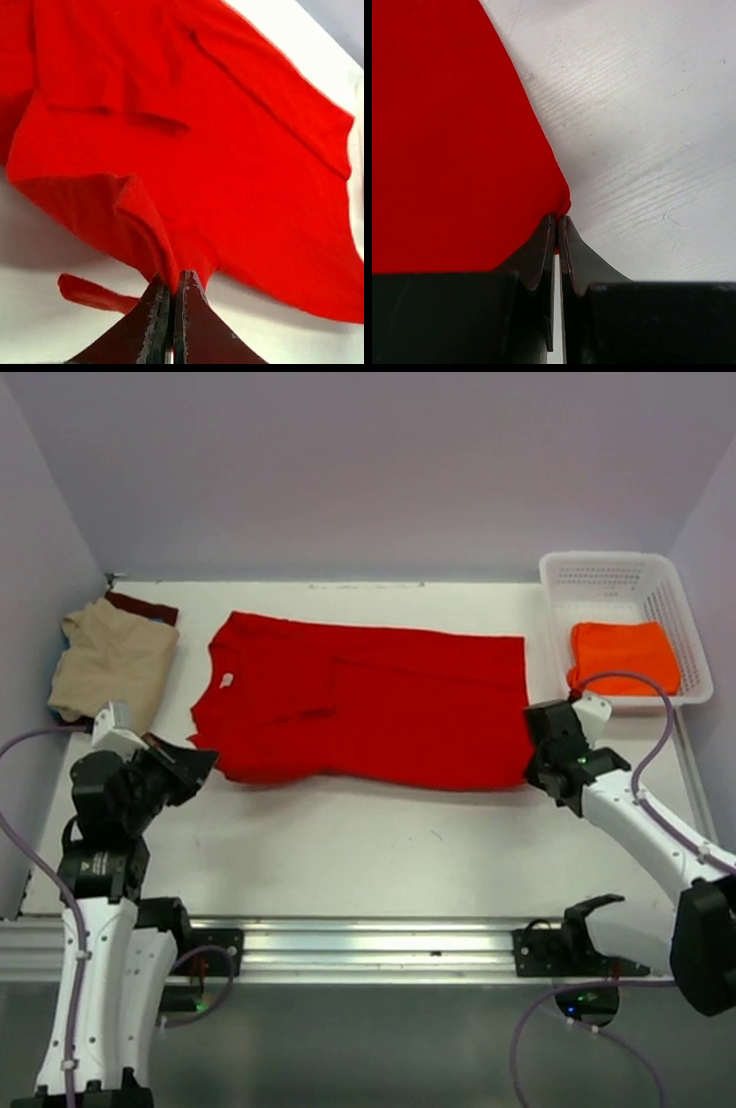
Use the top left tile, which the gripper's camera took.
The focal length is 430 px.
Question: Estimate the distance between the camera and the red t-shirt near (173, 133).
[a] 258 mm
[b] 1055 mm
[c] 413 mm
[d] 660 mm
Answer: c

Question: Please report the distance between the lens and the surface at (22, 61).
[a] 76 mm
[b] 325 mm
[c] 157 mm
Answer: b

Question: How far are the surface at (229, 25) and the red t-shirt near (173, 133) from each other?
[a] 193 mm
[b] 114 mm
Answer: a

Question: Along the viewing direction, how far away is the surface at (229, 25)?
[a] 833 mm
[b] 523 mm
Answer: b

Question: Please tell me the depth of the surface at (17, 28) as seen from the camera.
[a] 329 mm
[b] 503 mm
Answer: a

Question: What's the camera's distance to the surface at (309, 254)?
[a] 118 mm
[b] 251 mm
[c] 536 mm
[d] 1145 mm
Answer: c

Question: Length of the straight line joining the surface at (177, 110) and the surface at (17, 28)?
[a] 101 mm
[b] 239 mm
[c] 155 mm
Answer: c

